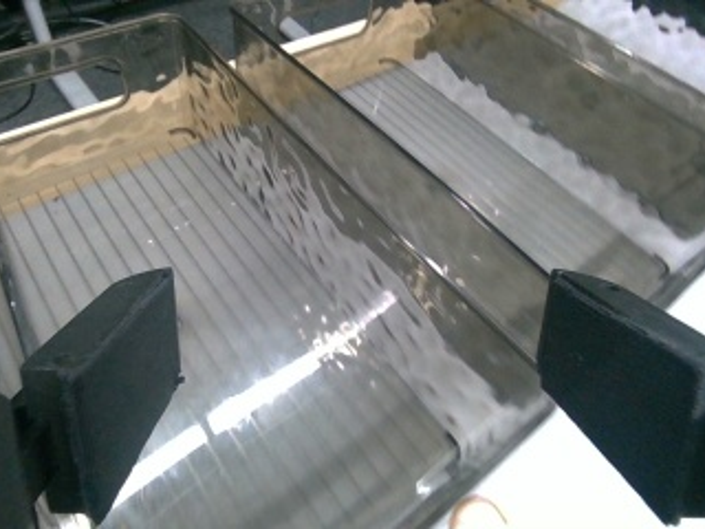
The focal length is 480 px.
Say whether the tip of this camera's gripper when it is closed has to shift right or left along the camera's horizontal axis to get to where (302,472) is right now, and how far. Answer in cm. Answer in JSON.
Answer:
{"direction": "left", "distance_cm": 2.2}

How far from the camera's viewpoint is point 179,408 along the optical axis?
204 mm

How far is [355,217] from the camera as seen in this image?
20.0cm

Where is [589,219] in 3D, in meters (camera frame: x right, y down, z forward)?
(0.151, -0.029, 0.319)

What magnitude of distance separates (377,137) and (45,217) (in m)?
0.184

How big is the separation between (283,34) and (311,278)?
0.574 ft

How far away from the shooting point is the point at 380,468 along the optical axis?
0.206 metres

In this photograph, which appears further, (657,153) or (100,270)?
(657,153)

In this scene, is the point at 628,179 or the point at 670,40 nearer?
the point at 628,179

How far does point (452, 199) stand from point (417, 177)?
0.064 ft

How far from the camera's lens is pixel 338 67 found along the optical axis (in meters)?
0.354

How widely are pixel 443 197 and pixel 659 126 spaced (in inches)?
6.00

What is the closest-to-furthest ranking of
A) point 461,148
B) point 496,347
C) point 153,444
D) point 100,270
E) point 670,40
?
point 496,347 < point 153,444 < point 100,270 < point 461,148 < point 670,40

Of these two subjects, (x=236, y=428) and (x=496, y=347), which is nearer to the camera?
(x=496, y=347)

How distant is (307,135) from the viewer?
26.2 cm

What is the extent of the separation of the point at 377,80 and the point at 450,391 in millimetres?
260

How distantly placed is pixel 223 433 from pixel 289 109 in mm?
171

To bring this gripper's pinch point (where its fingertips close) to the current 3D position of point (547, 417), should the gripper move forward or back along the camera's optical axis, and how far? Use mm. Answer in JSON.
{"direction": "forward", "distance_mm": 37}

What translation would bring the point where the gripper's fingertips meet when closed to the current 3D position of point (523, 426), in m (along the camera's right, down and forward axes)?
(0.053, 0.044, 0.042)

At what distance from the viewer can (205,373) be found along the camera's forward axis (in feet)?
0.705

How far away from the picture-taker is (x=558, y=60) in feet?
0.974

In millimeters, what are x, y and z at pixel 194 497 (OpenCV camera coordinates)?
(-63, 93, 186)

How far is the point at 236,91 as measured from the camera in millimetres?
231

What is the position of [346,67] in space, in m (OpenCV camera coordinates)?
(-0.005, -0.148, 0.360)

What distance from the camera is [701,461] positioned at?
68 millimetres

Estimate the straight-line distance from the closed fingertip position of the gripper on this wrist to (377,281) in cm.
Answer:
9.5

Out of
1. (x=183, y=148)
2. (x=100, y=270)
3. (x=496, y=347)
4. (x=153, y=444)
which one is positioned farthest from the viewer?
(x=183, y=148)
